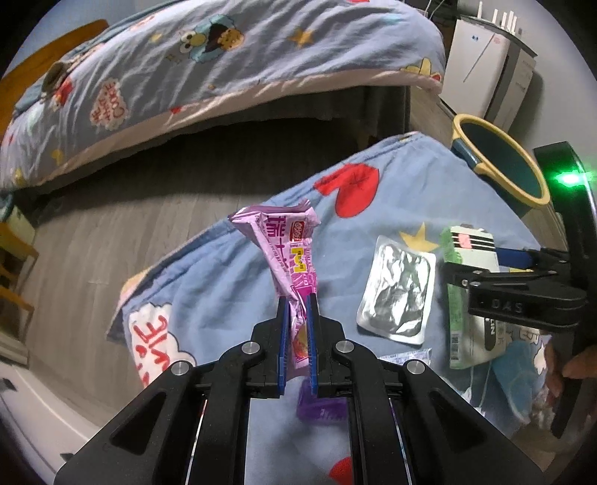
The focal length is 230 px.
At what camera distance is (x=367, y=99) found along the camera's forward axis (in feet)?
1.42

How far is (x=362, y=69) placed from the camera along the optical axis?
1.001ft

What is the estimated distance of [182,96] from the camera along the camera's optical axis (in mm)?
389

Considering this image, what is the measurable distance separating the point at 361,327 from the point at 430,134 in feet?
2.95

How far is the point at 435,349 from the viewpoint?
170 millimetres

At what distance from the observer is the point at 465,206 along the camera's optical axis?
24.7 cm

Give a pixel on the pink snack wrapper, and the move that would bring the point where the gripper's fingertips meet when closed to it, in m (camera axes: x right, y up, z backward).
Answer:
(288, 253), offset (-0.006, 0.030, -0.012)

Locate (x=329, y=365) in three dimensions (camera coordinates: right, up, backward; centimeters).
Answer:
(1.0, -4.0, -6.9)

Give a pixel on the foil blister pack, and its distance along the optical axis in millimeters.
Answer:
[399,291], 191 millimeters

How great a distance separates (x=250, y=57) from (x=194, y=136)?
0.48 m

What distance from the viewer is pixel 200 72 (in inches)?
14.13

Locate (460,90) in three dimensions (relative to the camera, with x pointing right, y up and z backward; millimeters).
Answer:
(762, 737, -684)

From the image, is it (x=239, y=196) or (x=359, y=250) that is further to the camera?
(x=239, y=196)

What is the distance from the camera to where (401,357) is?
16.5 cm

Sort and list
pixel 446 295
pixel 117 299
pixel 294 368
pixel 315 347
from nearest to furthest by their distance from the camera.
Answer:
1. pixel 315 347
2. pixel 294 368
3. pixel 446 295
4. pixel 117 299

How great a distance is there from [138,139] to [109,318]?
0.47m

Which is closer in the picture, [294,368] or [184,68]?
[294,368]

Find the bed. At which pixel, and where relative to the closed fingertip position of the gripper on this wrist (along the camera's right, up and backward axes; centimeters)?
(224, 63), offset (-15.6, 41.9, -21.8)

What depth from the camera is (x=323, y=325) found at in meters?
0.09

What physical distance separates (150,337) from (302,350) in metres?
0.16
